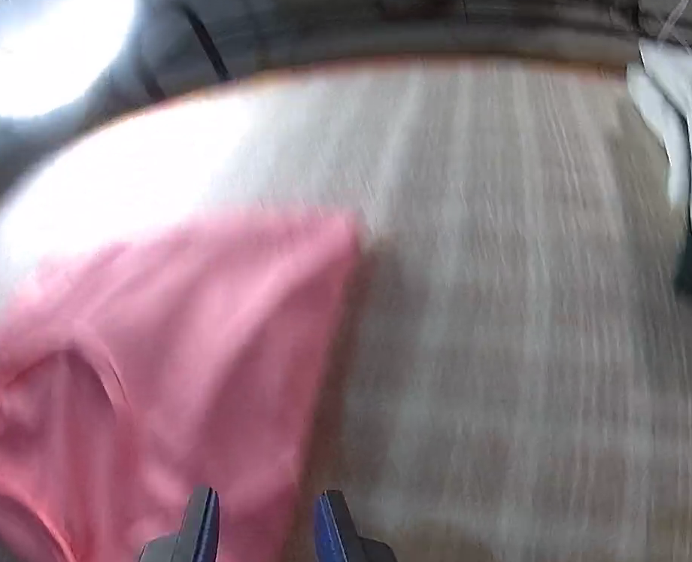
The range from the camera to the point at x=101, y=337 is 20.1 cm.
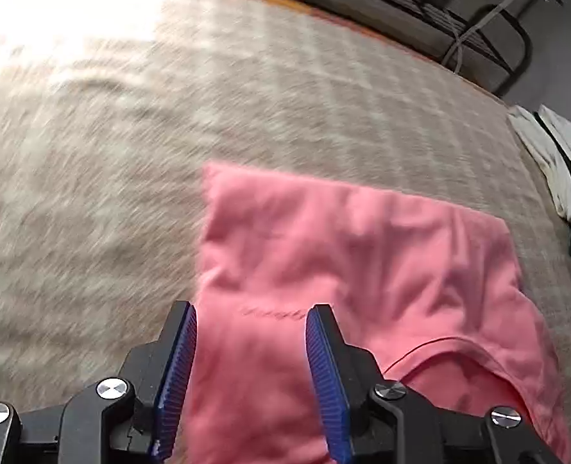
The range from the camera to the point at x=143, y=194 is 19.2 cm.
